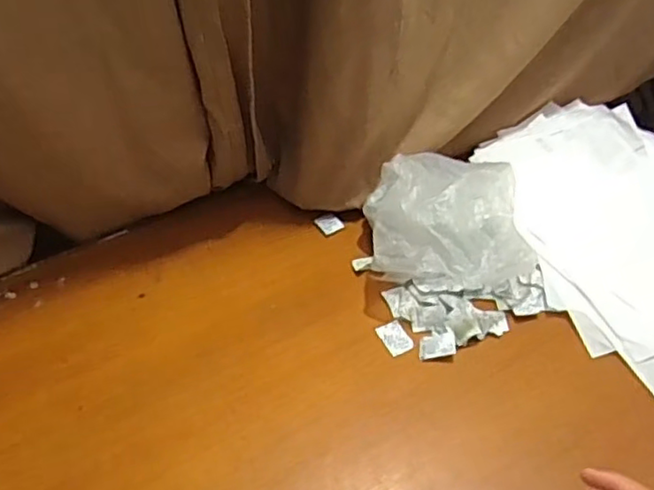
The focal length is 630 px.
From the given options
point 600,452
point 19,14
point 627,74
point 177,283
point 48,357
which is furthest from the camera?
point 627,74

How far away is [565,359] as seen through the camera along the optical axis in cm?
69.7

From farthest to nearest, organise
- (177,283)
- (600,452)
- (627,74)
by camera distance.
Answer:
(627,74), (177,283), (600,452)

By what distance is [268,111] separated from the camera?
0.816 meters

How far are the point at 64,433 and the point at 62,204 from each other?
274 mm

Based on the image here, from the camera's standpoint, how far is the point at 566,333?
0.717m

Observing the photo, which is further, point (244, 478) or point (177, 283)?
point (177, 283)

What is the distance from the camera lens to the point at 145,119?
69.9 cm

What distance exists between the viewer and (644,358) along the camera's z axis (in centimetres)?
68.3

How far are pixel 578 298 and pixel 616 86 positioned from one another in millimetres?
452

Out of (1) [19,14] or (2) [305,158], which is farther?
(2) [305,158]

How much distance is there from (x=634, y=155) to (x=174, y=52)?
2.017ft

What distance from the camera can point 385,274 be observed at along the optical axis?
2.296ft

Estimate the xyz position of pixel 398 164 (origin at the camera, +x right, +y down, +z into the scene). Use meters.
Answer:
(0.086, -0.096, 0.759)

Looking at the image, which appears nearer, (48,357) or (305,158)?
(48,357)

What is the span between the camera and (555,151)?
35.05 inches

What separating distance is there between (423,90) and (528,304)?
289mm

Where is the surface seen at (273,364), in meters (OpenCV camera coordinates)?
(-0.058, 0.131, 0.690)

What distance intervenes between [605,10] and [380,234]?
49.8cm

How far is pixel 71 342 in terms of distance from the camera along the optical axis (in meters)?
0.703

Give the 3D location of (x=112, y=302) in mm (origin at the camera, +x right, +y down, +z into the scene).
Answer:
(-255, 68, 749)

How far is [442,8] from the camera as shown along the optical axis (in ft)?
2.380

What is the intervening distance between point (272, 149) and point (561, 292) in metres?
0.405
